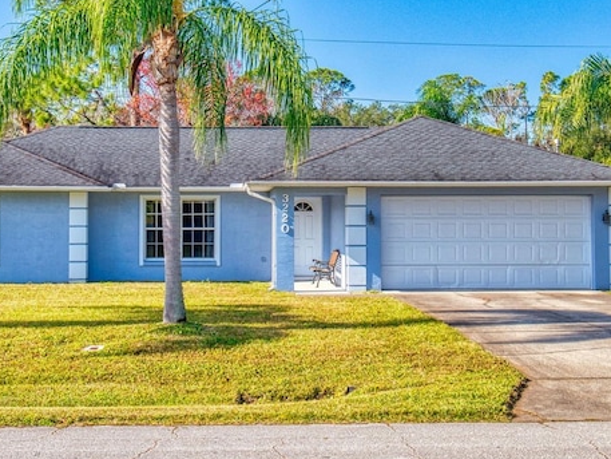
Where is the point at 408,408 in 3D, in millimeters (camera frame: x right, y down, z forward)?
(966, 1688, 7207)

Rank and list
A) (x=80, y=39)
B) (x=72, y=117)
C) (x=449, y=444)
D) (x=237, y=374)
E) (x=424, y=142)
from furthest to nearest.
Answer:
(x=72, y=117) > (x=424, y=142) > (x=80, y=39) > (x=237, y=374) > (x=449, y=444)

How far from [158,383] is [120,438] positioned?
2.19 metres

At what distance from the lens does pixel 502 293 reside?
16.2m

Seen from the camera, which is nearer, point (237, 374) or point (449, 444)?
point (449, 444)

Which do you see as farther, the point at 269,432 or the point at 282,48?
the point at 282,48

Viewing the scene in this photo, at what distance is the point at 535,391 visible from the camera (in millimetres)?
8032

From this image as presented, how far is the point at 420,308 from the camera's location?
1382 centimetres

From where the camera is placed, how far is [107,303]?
14028 mm

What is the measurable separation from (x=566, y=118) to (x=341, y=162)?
940 centimetres

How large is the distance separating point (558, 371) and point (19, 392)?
240 inches

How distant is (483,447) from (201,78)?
7.27m

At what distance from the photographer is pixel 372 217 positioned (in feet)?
53.2

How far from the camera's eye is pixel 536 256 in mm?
16859

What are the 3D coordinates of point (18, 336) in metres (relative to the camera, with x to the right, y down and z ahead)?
(-4.11, 1.53, 10.53)

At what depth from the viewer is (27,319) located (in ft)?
39.4

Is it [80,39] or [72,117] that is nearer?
[80,39]

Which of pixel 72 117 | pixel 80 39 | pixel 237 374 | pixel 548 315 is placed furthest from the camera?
pixel 72 117

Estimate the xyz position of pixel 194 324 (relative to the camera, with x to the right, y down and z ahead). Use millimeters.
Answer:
(-1656, 1414, 11118)

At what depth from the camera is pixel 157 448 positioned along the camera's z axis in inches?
235

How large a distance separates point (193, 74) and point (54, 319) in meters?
4.58

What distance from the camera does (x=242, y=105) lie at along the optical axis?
1318 inches

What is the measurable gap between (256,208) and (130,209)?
10.6 ft
